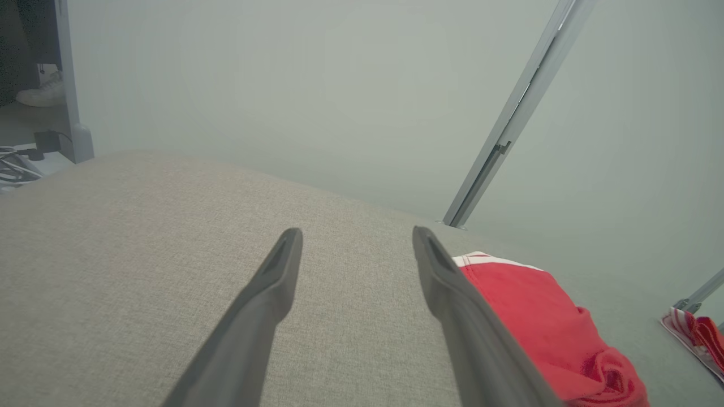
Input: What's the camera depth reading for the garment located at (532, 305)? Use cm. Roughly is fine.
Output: Roughly 25cm
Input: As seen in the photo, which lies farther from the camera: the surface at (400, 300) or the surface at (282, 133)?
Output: The surface at (282, 133)
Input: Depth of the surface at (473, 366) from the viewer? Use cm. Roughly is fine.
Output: Roughly 6cm
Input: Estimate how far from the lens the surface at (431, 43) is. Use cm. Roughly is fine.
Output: Roughly 58cm
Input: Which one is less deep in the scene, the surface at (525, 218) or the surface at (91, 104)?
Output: The surface at (91, 104)
